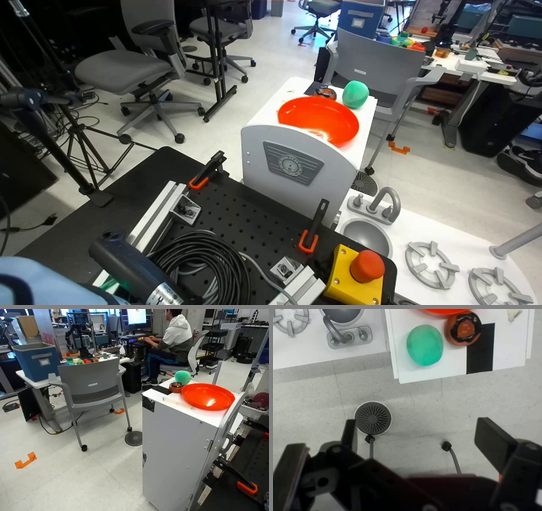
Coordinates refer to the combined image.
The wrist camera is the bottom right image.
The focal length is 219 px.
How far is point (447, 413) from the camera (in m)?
1.336
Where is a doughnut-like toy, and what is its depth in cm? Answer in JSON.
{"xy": [463, 328], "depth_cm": 37.4}
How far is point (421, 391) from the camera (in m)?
1.291
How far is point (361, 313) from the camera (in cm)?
73.9
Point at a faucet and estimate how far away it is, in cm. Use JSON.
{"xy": [334, 329], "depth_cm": 60.7}
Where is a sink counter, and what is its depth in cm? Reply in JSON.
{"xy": [291, 351], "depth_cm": 78.5}
